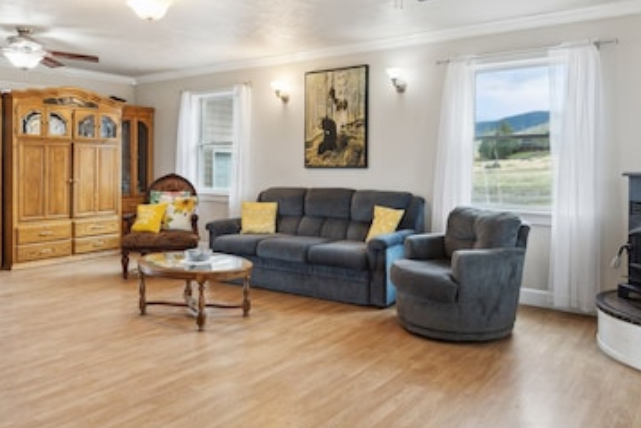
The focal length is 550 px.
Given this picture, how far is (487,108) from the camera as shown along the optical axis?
5.21 m

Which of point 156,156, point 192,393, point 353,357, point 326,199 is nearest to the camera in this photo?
point 192,393

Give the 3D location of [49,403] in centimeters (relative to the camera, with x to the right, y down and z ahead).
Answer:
(-142, 97, 305)

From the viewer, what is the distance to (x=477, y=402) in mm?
3088

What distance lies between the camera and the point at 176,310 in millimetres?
4840

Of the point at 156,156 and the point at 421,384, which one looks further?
the point at 156,156

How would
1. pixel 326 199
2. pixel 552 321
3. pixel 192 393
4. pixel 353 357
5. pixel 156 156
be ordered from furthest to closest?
pixel 156 156 → pixel 326 199 → pixel 552 321 → pixel 353 357 → pixel 192 393

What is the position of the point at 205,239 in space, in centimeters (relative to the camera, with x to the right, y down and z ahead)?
(-157, 31, 765)

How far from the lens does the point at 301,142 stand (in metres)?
6.60

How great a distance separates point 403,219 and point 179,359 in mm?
2617

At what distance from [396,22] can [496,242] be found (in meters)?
2.24

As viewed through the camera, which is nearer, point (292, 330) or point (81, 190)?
point (292, 330)

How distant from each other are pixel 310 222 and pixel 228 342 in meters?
2.36

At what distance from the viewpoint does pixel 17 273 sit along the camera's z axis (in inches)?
254

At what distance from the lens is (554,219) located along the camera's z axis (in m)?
4.71

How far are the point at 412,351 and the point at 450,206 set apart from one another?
1.84 m

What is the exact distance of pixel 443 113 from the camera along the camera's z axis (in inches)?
208

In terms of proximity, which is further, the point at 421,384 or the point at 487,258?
the point at 487,258

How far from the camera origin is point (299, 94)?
6.52m

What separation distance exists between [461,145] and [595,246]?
145cm

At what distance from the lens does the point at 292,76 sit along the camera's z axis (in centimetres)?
654

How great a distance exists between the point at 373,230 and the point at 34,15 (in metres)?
3.69

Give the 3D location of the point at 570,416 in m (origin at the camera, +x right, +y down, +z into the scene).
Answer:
(1.27, 1.01, 2.92)
